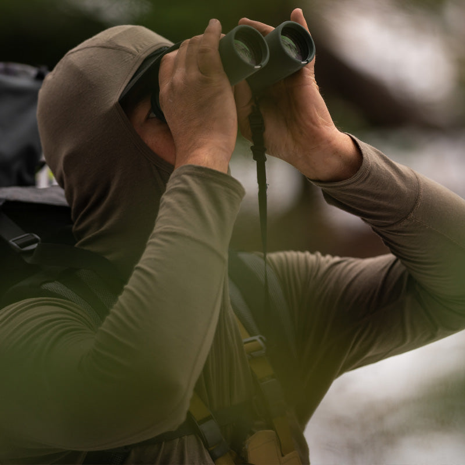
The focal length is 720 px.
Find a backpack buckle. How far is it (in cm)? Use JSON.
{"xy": [25, 242], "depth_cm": 84.5}
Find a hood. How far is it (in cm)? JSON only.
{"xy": [103, 144], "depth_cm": 84.2}
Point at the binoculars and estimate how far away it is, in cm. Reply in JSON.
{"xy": [258, 56], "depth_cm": 72.3}
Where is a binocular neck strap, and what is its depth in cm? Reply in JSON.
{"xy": [261, 179], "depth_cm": 75.6}
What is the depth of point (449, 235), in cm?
85.7
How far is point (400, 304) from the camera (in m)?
0.945
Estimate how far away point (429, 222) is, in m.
0.848
